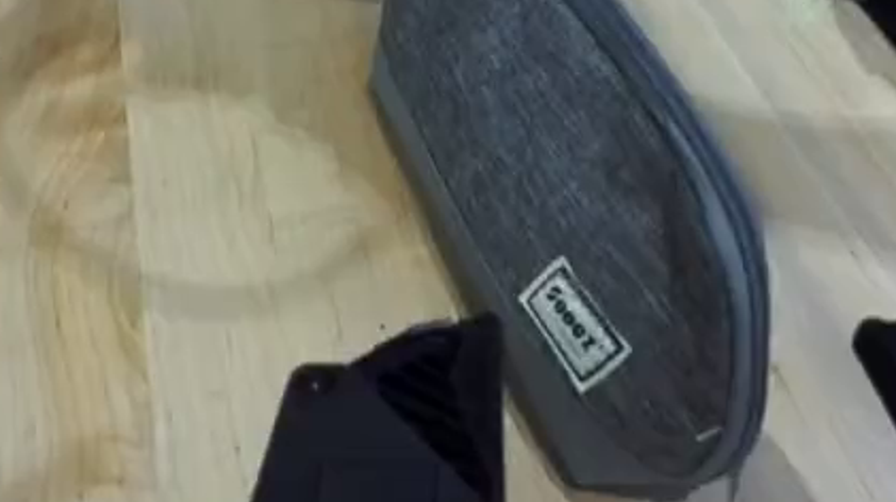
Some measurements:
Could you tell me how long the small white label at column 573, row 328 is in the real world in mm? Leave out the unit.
36
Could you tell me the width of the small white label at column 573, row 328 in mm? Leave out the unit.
18
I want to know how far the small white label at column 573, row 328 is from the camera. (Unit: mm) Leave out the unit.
227
